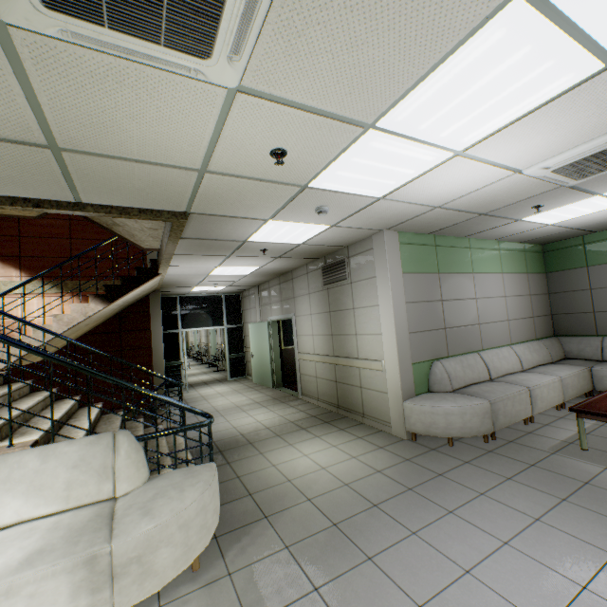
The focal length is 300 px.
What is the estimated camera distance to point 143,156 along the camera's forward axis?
232 centimetres

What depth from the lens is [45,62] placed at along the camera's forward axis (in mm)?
1474

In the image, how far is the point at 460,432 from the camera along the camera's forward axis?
422 centimetres

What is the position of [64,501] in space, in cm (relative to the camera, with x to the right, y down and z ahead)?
(-186, 154, 236)

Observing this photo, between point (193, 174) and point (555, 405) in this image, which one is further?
point (555, 405)

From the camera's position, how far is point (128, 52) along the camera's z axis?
1.41 metres

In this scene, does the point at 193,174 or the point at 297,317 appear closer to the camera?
the point at 193,174

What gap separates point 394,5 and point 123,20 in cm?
116

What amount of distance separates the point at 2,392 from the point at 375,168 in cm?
495

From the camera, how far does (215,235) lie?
441 centimetres

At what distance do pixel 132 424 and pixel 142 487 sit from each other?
267cm

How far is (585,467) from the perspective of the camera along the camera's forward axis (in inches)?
137

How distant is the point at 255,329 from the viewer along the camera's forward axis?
33.0ft

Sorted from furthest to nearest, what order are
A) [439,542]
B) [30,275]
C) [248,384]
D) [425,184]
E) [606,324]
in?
[248,384] > [30,275] > [606,324] > [425,184] > [439,542]

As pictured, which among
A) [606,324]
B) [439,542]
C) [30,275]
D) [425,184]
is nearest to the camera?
[439,542]

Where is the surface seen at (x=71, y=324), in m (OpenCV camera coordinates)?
(-4.23, 0.39, 5.54)

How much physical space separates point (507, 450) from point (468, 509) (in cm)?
158

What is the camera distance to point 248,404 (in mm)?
7617

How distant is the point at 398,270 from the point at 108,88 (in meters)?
4.24

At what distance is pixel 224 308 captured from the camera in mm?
11516

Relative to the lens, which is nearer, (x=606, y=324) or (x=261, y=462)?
(x=261, y=462)

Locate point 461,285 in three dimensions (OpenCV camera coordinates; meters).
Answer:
(2.97, -0.33, 5.71)

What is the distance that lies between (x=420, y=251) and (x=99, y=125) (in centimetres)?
472
